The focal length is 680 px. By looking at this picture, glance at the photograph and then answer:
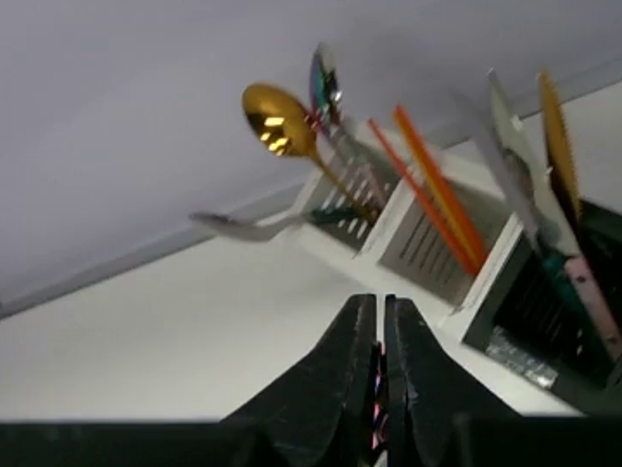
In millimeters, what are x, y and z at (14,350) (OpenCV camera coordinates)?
(-394, 155, 954)

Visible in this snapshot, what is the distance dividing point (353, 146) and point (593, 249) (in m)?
0.201

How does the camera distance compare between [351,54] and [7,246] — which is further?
[7,246]

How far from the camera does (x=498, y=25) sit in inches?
20.87

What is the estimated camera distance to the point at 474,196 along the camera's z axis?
0.444 m

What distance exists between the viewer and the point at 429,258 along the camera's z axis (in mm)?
489

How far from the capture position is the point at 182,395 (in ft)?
2.359

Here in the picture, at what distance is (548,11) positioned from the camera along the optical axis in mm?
515

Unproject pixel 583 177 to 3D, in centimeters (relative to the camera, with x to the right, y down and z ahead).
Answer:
(21.8, -4.5, 52.6)

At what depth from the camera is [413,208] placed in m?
0.460

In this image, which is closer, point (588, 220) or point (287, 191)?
point (588, 220)

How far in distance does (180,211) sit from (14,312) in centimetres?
36.4

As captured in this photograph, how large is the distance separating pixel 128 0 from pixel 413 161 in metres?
0.246

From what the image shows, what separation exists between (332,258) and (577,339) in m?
0.175

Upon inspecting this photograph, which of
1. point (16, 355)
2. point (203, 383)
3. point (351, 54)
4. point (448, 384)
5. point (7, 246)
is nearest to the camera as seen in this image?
point (448, 384)

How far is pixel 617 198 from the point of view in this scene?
501mm

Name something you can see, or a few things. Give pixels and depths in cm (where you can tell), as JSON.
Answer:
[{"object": "silver fork", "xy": [247, 223]}, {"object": "gold spoon", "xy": [273, 116], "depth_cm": 51.2}]

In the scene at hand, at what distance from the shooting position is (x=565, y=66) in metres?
0.570
